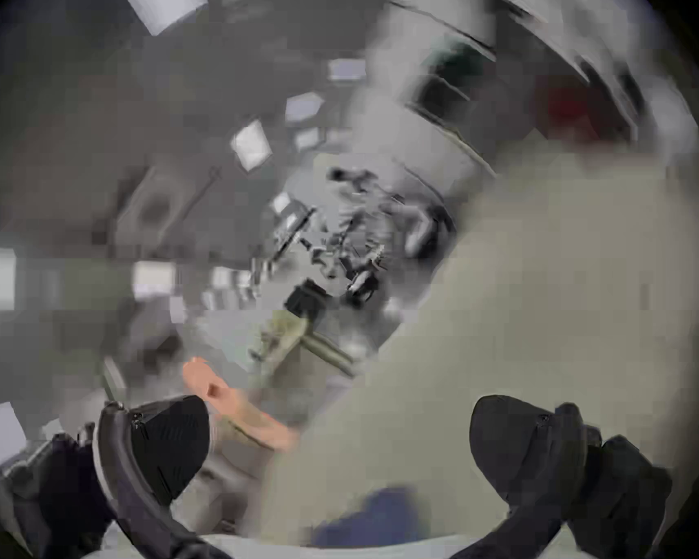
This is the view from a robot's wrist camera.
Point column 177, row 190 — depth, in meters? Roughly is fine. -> Maybe 2.56 m.
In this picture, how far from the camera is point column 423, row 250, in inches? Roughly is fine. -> I'd say 96 in.
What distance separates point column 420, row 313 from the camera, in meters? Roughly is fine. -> That's 0.97 m.
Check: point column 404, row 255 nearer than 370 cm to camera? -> yes
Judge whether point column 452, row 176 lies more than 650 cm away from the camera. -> no
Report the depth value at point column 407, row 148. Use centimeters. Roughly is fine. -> Maybe 284 cm.
